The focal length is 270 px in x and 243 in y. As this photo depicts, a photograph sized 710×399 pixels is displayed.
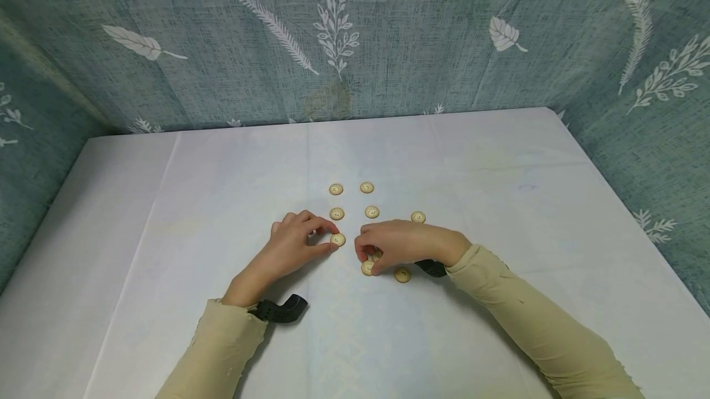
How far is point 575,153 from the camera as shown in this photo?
1.767 ft

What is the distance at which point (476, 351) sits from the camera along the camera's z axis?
14.01 inches

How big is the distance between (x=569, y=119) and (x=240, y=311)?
0.74 metres

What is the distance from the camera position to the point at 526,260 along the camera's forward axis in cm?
41.7

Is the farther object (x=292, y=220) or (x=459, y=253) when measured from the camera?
(x=292, y=220)

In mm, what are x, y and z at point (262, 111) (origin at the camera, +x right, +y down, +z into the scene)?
(-211, -205, 561)

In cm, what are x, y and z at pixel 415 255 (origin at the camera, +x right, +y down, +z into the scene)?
(6.4, 7.8, 33.7)

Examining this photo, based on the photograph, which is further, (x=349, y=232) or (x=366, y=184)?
(x=366, y=184)

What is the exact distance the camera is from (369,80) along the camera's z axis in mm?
529

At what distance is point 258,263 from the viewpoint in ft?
1.16

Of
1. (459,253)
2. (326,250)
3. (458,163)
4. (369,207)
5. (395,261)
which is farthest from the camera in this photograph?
(458,163)

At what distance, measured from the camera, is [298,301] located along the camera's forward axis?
36.4cm

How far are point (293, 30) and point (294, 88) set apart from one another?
0.357 feet

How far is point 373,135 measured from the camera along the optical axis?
564mm

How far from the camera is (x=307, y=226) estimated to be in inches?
15.37

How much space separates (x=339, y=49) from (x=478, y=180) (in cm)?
36.5

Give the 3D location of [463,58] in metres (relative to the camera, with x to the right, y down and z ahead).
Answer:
(0.188, -0.296, 0.508)

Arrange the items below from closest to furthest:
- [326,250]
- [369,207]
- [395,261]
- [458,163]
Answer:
[395,261], [326,250], [369,207], [458,163]

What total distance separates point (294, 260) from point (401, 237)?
149mm

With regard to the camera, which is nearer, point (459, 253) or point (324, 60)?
point (459, 253)

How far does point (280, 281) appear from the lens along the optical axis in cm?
40.3

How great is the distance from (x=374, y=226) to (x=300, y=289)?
5.91 inches

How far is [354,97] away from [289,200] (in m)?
0.27
